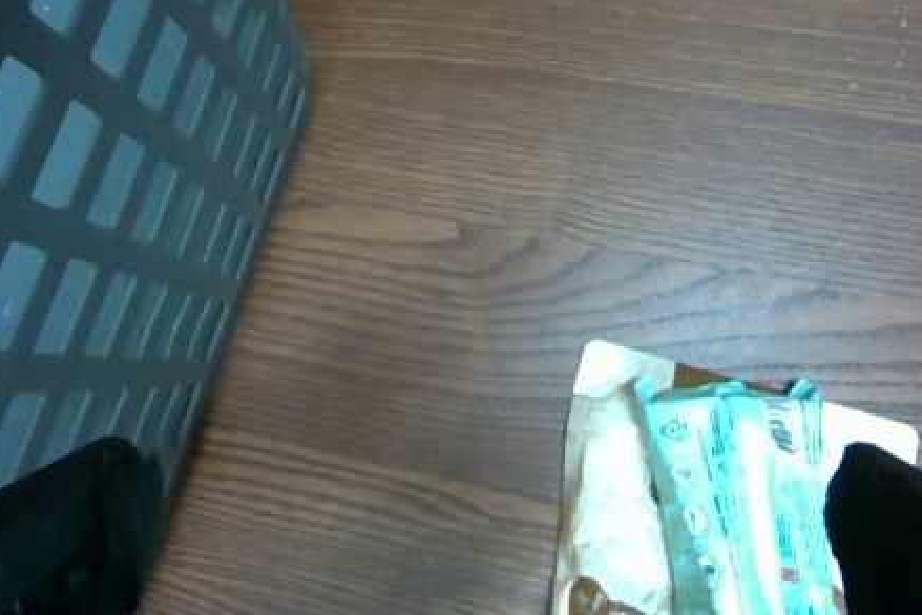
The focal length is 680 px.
Would you say the green packet at (731, 435) is less than 9cm from the gripper's fingertips? True or false?

False.

